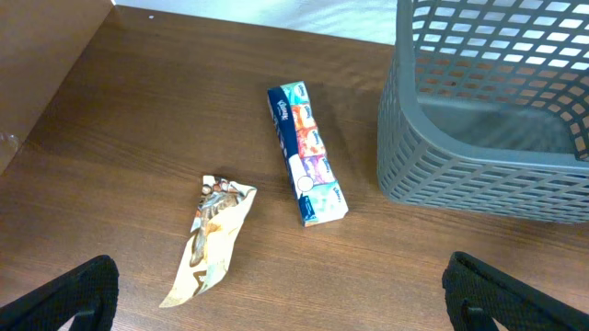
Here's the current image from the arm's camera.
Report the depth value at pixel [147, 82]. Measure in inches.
25.3 inches from the camera.
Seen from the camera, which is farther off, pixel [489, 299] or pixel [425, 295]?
I'd go with pixel [425, 295].
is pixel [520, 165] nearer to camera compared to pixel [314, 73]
yes
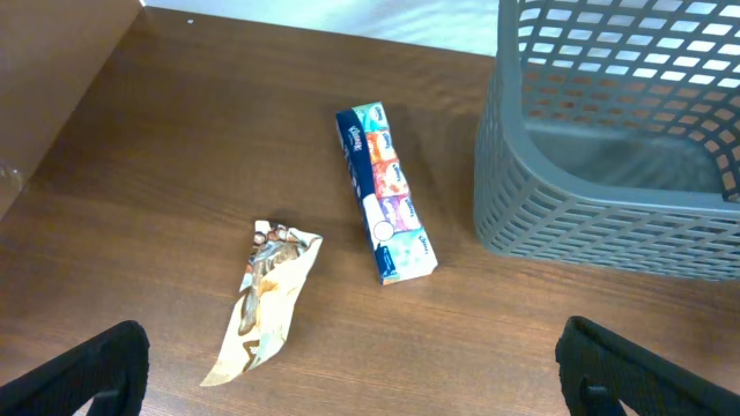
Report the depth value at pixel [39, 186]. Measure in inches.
22.6 inches from the camera.
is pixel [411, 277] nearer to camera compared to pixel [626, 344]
no
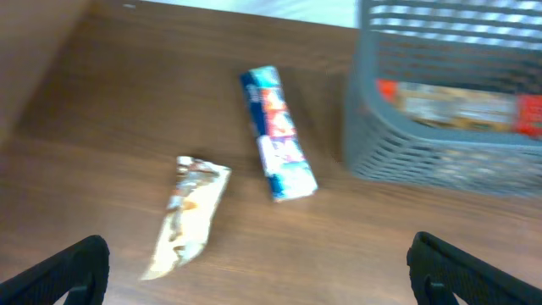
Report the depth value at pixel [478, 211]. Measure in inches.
19.9 inches from the camera.
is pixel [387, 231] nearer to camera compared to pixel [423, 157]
no
